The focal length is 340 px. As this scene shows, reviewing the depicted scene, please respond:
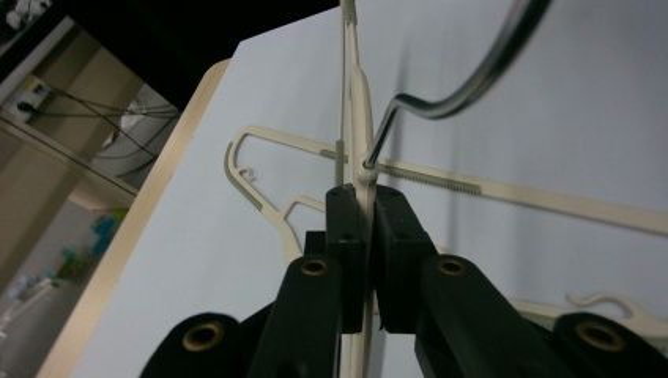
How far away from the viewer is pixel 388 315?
78 millimetres

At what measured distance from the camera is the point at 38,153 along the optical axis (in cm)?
135.3

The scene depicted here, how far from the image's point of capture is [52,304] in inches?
65.57

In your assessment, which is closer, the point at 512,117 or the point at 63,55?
the point at 512,117

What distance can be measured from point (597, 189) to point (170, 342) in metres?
0.238

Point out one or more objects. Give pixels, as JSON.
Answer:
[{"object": "cream hanger", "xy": [361, 101]}]

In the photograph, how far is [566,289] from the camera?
185 millimetres

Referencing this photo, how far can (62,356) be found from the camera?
388 millimetres

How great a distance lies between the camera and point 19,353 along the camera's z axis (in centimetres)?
157.8

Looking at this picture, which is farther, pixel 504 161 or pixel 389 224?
pixel 504 161

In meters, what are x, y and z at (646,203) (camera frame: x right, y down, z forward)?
(0.173, 0.008, 0.188)

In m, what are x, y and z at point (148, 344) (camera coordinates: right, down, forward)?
(-0.167, 0.139, 0.304)

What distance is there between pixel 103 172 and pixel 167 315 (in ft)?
5.105

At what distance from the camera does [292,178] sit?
331mm

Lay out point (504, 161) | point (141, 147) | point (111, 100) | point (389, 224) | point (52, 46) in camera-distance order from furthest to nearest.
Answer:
1. point (141, 147)
2. point (111, 100)
3. point (52, 46)
4. point (504, 161)
5. point (389, 224)

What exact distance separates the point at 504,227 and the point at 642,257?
6.6cm

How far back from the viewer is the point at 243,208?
339 mm

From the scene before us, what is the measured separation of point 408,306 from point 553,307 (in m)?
0.149
